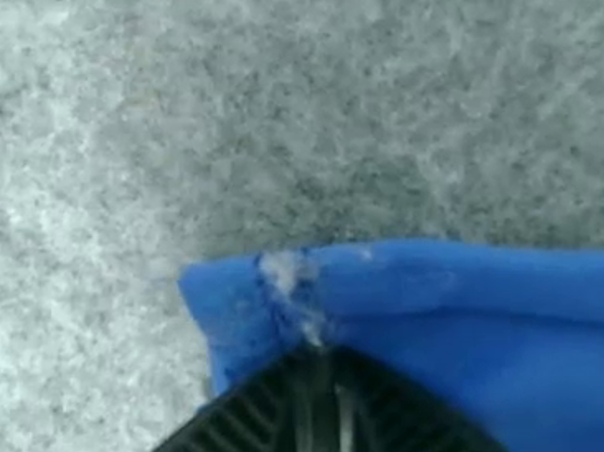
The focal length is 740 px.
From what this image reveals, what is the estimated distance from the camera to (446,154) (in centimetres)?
11.0

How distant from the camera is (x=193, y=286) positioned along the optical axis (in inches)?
4.66

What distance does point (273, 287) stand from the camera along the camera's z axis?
0.114m

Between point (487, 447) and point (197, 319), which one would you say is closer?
point (487, 447)

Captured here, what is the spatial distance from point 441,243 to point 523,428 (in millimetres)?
32

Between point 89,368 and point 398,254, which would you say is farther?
point 89,368

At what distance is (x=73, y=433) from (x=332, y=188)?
63 mm

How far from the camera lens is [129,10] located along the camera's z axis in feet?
0.372

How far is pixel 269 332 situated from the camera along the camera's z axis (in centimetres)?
11.7

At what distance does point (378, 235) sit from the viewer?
0.115 m

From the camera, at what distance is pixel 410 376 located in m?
0.114

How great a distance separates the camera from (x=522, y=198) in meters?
0.110

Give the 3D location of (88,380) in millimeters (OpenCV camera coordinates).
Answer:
(-36, 26, 129)

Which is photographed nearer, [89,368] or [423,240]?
[423,240]

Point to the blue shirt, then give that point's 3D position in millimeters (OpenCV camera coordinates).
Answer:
(543, 327), at (36, 15, 108)

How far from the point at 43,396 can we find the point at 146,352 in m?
0.020

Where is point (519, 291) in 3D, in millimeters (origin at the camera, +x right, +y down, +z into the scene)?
(31, 9, 104)

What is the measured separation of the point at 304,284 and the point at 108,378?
0.040 metres
